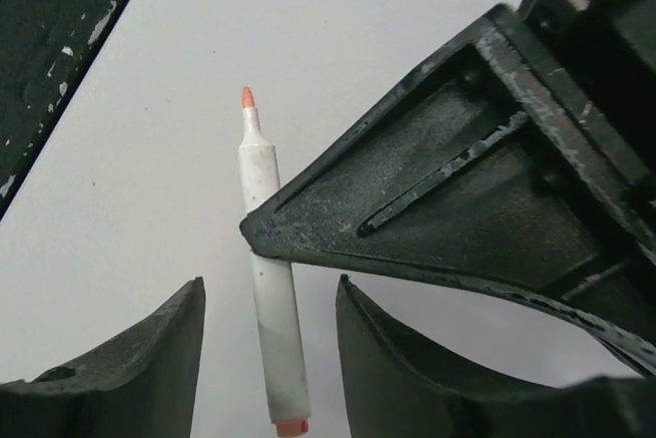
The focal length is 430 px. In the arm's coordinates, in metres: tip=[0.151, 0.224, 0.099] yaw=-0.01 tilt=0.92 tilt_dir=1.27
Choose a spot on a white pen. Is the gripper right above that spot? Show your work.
White pen: pixel (282, 356)
Spot straight below the gripper: (271, 289)
Error right in the picture ≈ -0.004 m
Error up in the picture ≈ -0.017 m
Picture right, in the arm's axes = (cos(yaw), sin(yaw)) = (cos(-0.01), sin(-0.01)) = (1.000, -0.010)
Picture up, in the arm's axes = (-sin(yaw), cos(yaw)) = (0.010, 1.000)
Move = error right × picture right + error up × picture up = -0.004 × (1.000, -0.010) + (-0.017) × (0.010, 1.000) = (-0.004, -0.017) m
Target = tip + move = (0.151, 0.224) + (-0.004, -0.017) = (0.147, 0.207) m
Length of the move = √((-0.004)² + (-0.017)²) = 0.017 m
Lined up (within 0.02 m)? 0.017 < 0.02, so yes
